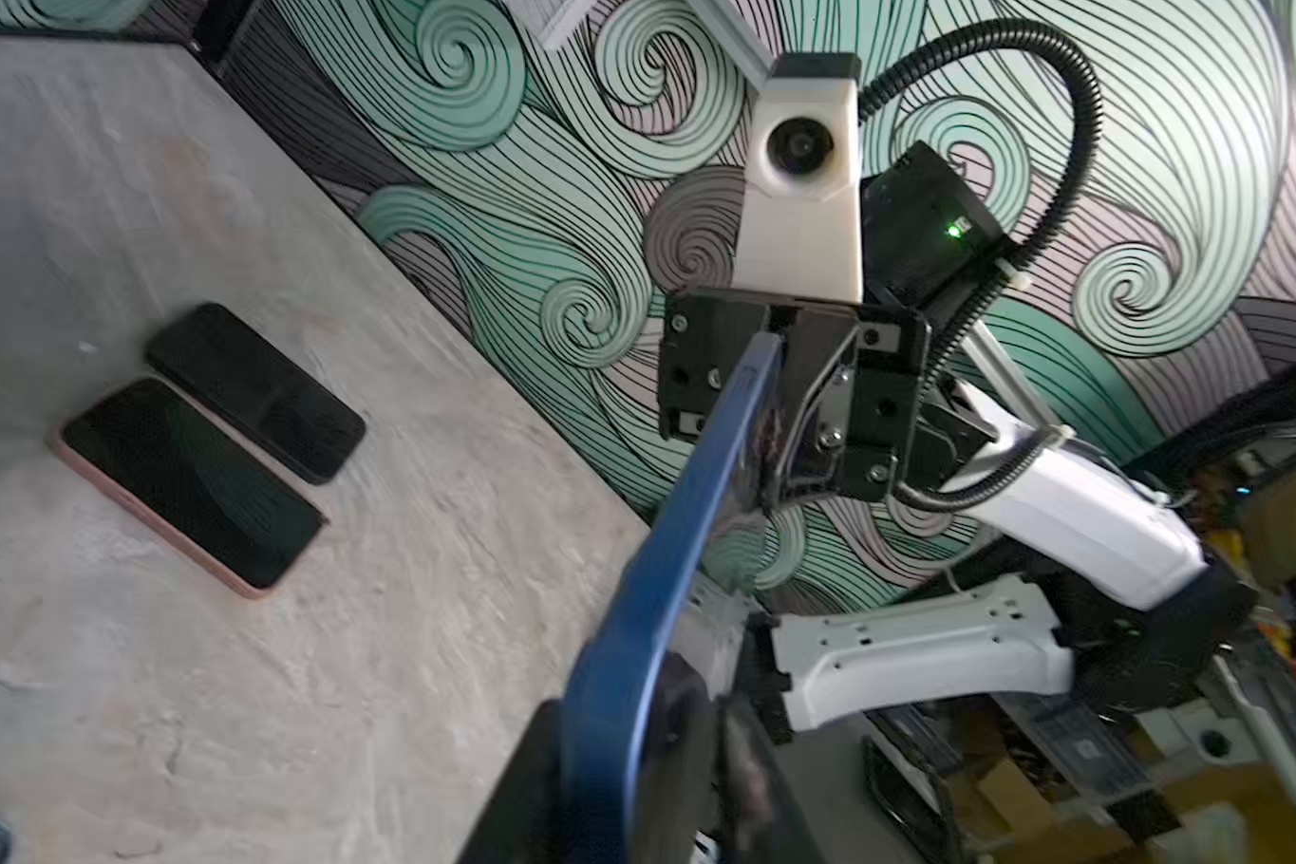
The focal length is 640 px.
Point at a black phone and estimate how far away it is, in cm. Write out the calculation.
Pixel: (256, 392)
Opposite edges: (230, 425), (283, 353)
Span in the image = √((283 - 230)² + (425 - 353)²) = 89 px
Actual span ≈ 6.9 cm
Depth = focal length · actual span / span in the image = 640 · 6.9 / 89 = 49.6 cm
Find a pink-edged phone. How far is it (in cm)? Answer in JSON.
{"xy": [194, 481], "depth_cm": 39.9}
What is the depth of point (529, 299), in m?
0.774
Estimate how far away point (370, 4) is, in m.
0.684
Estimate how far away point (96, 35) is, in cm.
58.1
